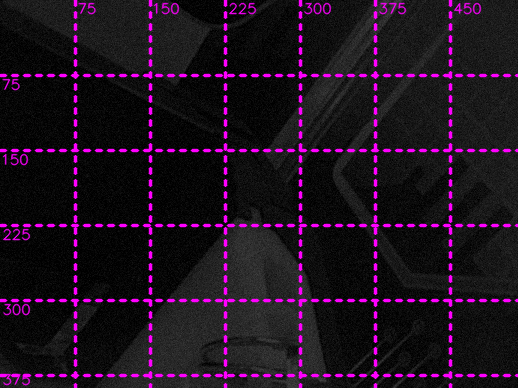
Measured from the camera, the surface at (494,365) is 0.663 m away.
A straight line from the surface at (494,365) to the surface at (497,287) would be 0.085 m long.
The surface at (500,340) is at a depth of 0.663 m.
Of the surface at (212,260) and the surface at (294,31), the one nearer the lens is the surface at (212,260).
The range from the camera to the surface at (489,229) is 0.705 m.
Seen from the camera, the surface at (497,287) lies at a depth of 0.681 m.
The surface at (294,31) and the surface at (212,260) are 0.758 m apart.
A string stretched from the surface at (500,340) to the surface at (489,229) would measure 0.124 m.
